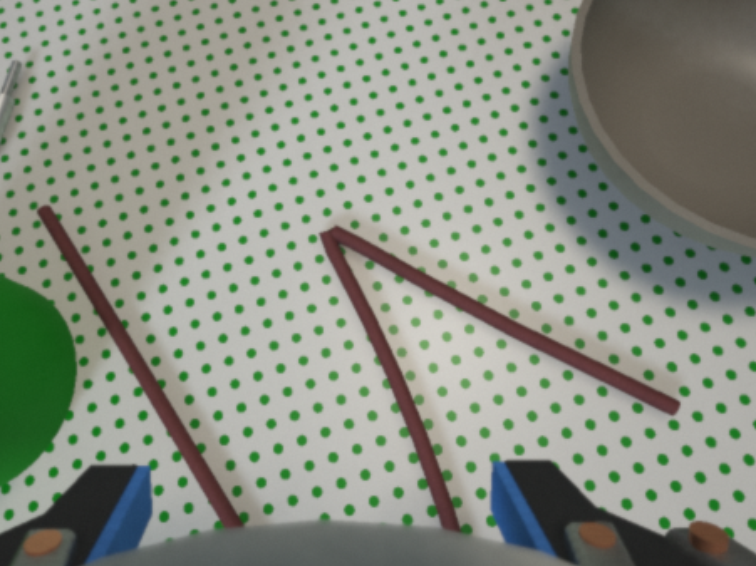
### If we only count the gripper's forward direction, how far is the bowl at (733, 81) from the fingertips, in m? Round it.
0.14 m.

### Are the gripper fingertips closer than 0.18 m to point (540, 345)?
Yep.

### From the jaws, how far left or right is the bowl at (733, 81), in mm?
159 mm right.

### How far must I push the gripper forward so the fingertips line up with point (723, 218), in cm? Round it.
11 cm.

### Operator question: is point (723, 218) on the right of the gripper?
Yep.

